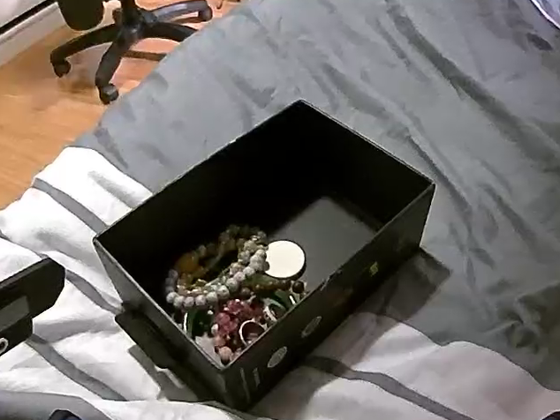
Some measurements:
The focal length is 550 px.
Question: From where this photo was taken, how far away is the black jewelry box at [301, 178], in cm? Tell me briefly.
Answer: Along the camera's viewing axis, the black jewelry box at [301, 178] is 40.6 centimetres out.

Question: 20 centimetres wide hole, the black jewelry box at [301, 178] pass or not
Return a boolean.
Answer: true

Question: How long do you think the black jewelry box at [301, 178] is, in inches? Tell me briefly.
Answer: Tip to tip, the black jewelry box at [301, 178] measures about 7.6 inches.

